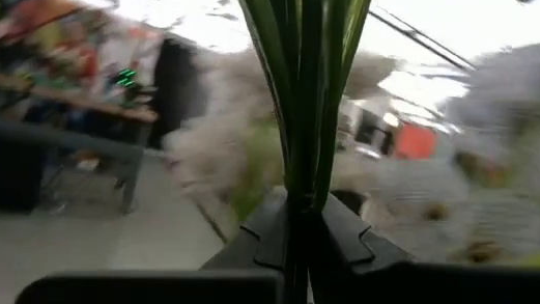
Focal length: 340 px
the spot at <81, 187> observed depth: 277.6 cm
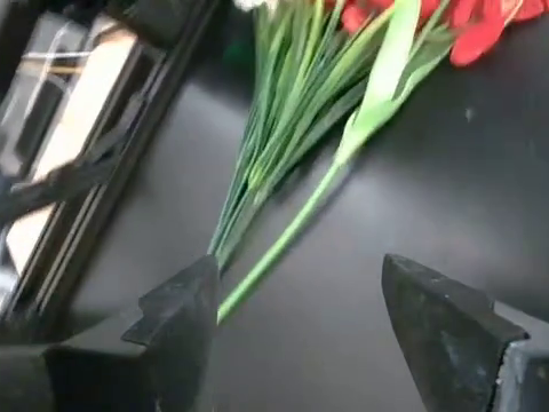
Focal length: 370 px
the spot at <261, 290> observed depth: 25.6 cm
